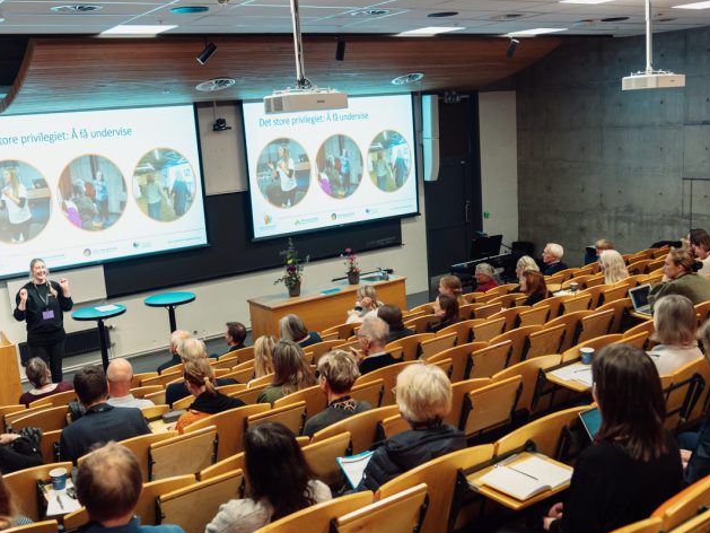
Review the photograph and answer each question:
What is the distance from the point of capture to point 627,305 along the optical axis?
6.78 m

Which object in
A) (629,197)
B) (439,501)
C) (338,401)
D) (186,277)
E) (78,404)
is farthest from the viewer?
(629,197)

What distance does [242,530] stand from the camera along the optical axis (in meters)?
2.92

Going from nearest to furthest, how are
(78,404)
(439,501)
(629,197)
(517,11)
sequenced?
1. (439,501)
2. (78,404)
3. (517,11)
4. (629,197)

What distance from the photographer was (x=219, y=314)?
37.3 feet

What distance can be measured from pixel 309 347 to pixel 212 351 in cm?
436

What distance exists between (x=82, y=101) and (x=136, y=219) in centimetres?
186

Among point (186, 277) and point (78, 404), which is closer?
point (78, 404)

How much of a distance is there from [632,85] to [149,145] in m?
6.33

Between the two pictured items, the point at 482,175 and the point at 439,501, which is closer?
the point at 439,501

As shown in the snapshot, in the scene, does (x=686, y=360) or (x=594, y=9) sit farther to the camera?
(x=594, y=9)

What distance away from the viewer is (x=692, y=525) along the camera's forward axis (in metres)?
2.60

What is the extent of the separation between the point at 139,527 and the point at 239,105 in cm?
920

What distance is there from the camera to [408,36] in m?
9.73

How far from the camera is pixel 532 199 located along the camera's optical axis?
14.7 metres

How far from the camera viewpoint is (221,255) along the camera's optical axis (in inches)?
447

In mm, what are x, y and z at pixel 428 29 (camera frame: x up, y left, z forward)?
(2929, -909, 9363)

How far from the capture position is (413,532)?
10.4 feet

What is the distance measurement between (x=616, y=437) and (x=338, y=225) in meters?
9.83

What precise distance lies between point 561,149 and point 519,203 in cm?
147

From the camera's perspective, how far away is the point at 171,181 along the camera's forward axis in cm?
1075

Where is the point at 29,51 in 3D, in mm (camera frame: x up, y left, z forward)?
(2131, 3223, 7479)

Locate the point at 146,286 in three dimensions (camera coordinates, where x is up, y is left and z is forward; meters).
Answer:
(-0.28, 2.97, 10.69)
